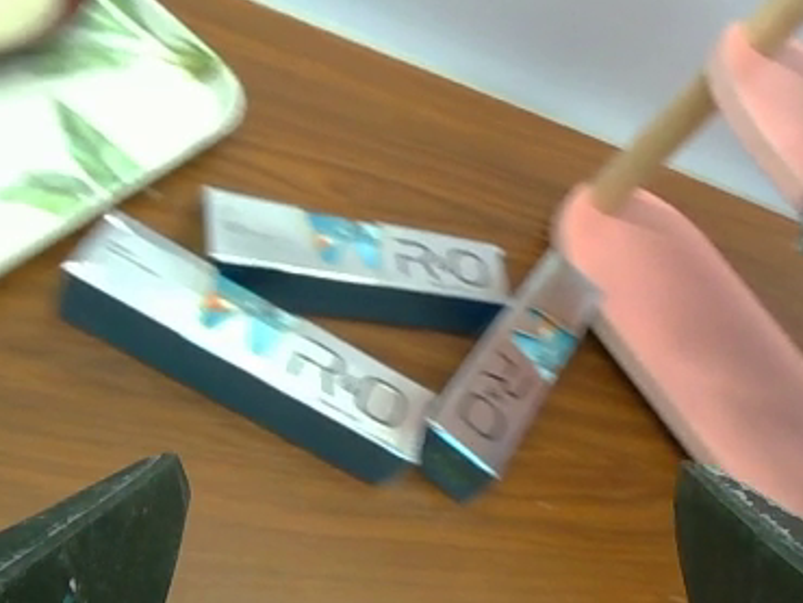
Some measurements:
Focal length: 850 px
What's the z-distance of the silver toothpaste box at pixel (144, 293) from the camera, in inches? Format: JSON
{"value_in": 15.5}
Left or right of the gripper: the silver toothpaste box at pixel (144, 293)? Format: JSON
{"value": "left"}
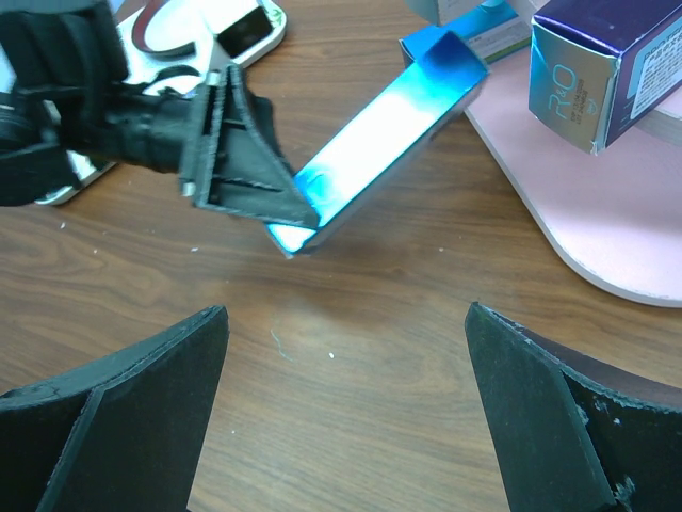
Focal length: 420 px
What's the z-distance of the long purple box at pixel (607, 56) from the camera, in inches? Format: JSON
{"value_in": 5.7}
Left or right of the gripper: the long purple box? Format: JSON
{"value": "right"}
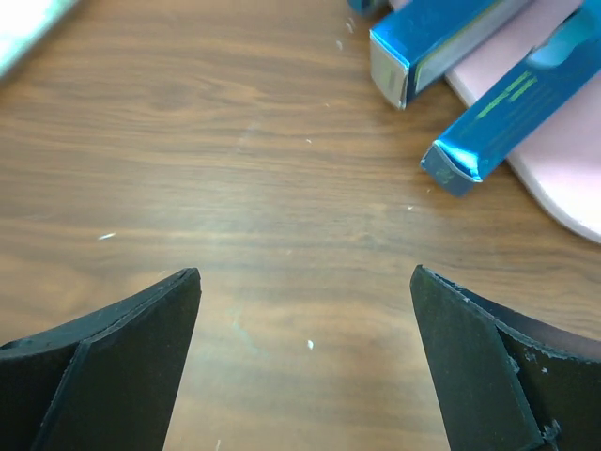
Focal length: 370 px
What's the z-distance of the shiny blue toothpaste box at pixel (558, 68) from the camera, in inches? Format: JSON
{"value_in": 9.2}
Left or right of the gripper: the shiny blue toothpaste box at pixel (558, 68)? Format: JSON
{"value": "right"}
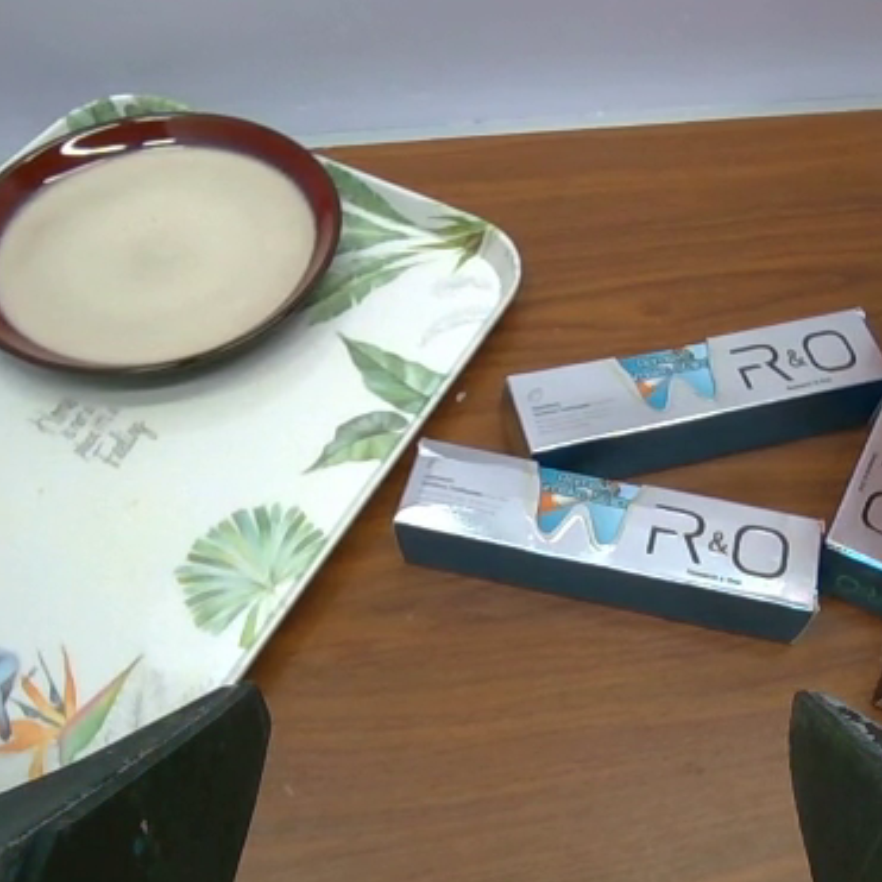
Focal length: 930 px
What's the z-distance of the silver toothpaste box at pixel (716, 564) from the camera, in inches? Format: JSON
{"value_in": 15.8}
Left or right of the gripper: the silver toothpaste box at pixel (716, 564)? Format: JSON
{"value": "right"}
